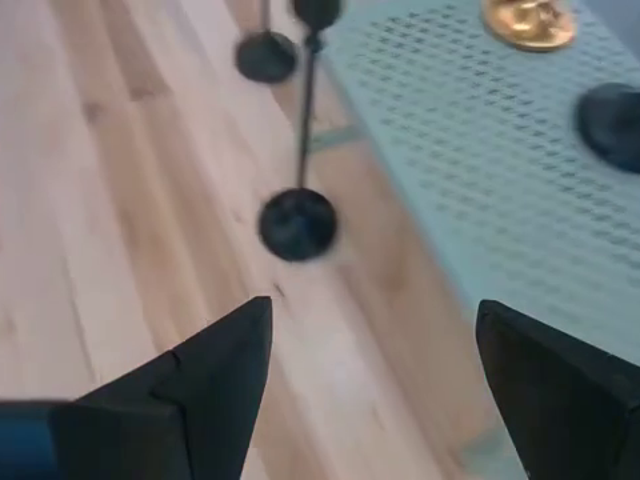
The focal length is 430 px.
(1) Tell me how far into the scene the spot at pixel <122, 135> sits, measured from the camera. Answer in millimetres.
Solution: 401 millimeters.
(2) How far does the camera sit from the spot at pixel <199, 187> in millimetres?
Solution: 382 millimeters.
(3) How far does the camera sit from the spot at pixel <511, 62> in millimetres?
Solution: 289 millimeters.
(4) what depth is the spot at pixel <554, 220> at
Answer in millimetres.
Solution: 236 millimeters.
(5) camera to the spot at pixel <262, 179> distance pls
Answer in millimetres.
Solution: 390 millimeters.
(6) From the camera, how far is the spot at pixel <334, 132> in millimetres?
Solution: 419 millimeters.
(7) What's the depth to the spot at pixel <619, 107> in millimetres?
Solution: 257 millimeters.
